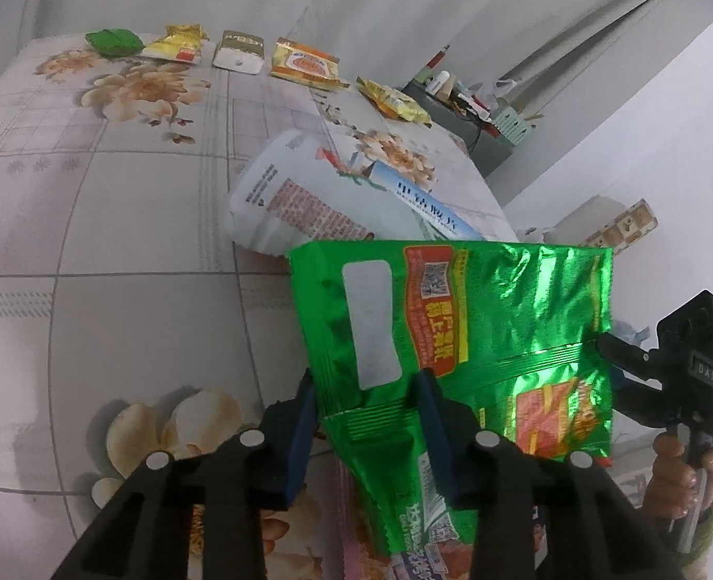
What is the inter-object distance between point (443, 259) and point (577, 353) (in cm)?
12.3

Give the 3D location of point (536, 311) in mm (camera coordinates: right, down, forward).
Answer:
(105, 12, 166)

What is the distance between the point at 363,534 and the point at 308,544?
2.6 cm

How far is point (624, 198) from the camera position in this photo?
1307mm

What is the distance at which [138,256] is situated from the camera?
0.136 meters

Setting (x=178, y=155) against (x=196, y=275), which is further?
(x=178, y=155)

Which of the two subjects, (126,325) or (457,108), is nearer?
(126,325)

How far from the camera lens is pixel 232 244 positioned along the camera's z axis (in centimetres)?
17.1

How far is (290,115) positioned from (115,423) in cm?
28.8

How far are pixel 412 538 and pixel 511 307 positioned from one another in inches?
4.96

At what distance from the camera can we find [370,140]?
0.325 metres

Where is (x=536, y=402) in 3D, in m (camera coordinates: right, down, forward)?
(0.107, 0.066, 0.160)

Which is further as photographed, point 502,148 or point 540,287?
point 502,148

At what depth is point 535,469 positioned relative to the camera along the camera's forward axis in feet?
0.205

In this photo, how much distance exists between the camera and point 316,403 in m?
0.107

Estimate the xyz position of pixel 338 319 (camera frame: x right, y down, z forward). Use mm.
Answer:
(-6, 11, 117)

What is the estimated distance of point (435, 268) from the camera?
140 mm

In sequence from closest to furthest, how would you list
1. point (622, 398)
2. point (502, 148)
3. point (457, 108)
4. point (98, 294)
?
point (98, 294) → point (622, 398) → point (457, 108) → point (502, 148)

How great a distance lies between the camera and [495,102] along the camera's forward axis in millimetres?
1100

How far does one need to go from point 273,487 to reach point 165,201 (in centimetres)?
16.7

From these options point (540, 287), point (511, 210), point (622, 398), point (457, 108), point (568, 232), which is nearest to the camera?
point (540, 287)

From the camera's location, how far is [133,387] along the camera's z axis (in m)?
0.107

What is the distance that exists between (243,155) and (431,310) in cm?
17.6
